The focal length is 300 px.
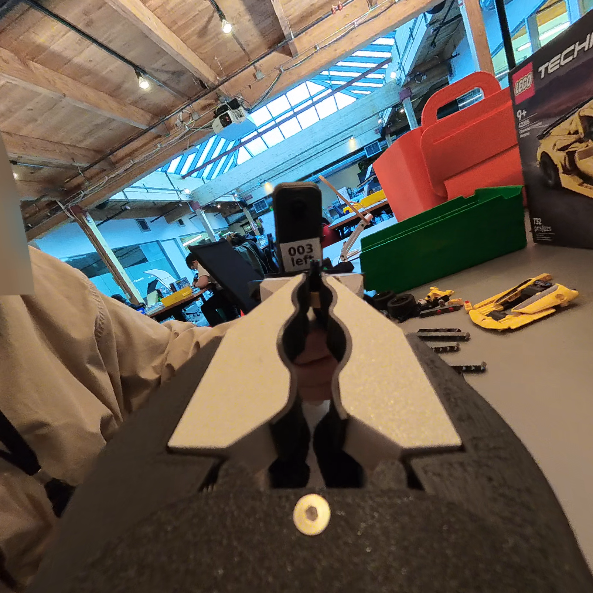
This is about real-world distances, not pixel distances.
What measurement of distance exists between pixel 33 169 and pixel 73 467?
19.461 ft

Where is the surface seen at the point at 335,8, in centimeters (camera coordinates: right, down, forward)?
(52.2, -362.5, 393.6)

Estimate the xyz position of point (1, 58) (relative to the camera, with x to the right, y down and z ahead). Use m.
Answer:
(-2.615, -2.105, 2.986)

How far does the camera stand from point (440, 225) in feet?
1.618

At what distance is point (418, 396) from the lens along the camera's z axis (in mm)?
72

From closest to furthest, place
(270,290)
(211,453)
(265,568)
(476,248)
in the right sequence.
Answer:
(265,568) → (211,453) → (270,290) → (476,248)

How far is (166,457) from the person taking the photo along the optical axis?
0.062 metres

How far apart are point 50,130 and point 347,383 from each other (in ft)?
18.401

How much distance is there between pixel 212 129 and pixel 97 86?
137.1 cm

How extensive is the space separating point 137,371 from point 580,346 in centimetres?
52.2

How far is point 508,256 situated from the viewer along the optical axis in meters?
0.487

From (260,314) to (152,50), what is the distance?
196.87 inches

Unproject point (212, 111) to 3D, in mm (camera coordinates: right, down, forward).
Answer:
(-1257, -2832, 4878)

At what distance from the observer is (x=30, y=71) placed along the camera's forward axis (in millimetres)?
3229

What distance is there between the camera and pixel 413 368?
8.0 cm

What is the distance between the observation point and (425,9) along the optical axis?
4238 mm

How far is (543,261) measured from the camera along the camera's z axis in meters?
0.410

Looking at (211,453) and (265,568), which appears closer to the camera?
(265,568)

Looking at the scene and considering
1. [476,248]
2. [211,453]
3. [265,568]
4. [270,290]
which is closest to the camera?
[265,568]

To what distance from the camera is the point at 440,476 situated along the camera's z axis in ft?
0.180

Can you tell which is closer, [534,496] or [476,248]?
[534,496]

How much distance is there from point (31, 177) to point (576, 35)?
6298mm

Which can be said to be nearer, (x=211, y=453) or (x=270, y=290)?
(x=211, y=453)
